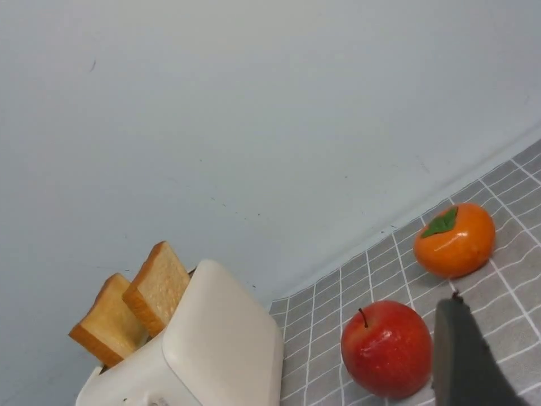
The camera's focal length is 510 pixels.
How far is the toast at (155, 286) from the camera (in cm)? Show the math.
Physical size ≈ 5.3 cm
Opposite edges: (137, 275), (179, 302)
Apparent size = √((179 - 137)² + (302 - 275)²) = 50 px
Distance from the camera = focal length · physical size / apparent size = 510 · 5.3 / 50 = 54.1 cm
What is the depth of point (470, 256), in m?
0.545
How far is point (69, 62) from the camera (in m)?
0.716
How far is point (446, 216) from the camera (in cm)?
57.2
